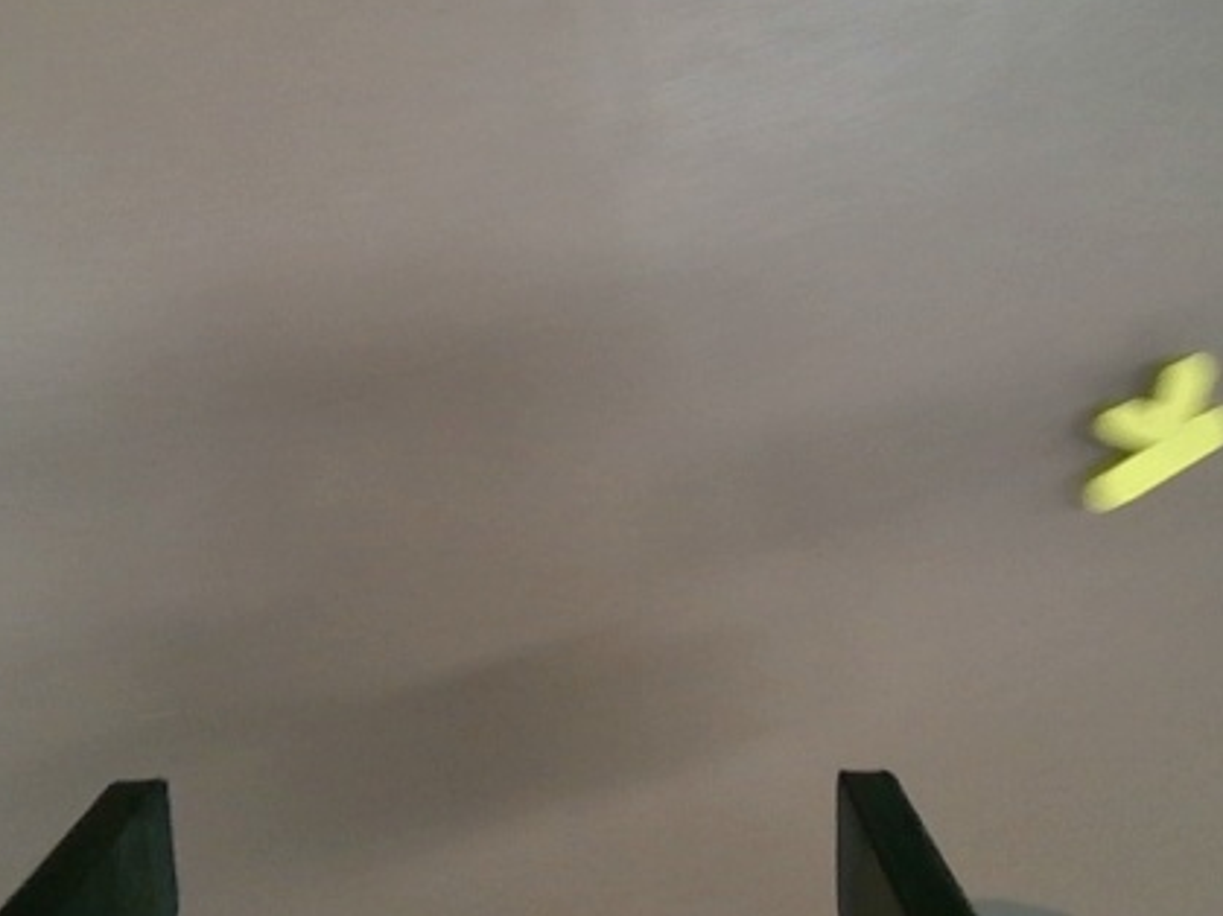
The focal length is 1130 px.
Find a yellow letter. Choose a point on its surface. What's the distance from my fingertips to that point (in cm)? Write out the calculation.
Where the fingertips would meet: at (503, 798), depth ≈ 16.4 cm
Yellow letter: at (1163, 436), depth ≈ 24.8 cm
Ahead = object depth - fingertip depth = 24.8 - 16.4 = 8.4 cm
Right of the fingertips ≈ 14.0 cm
Down from the fingertips ≈ -4.9 cm
Distance = √(ahead² + right² + down²) = √(8.4² + 14.0² + (-4.9)²) = 17.0 cm
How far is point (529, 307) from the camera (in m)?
0.249
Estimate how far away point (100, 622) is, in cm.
25.9
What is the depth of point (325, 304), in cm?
24.8
